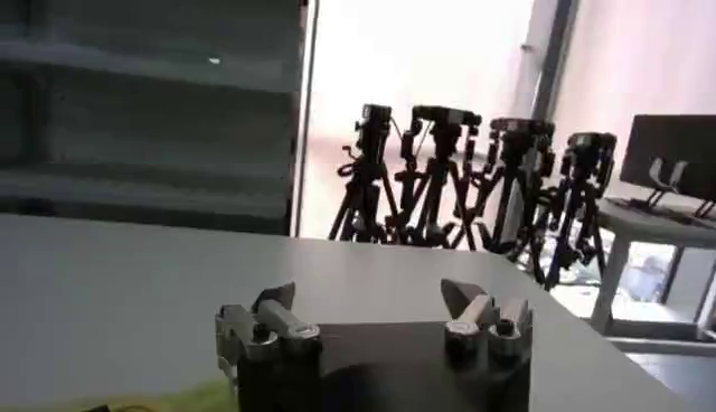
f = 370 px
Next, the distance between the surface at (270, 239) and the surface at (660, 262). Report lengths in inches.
About 101.8 in, straight-line.
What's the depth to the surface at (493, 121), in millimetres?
I'd estimate 1435 mm.
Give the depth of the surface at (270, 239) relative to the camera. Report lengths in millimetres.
Roughly 665 mm from the viewpoint.
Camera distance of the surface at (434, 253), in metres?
Its depth is about 0.701 m.
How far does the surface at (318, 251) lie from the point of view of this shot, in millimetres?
Estimated at 635 mm.
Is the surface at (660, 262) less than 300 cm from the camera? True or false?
True
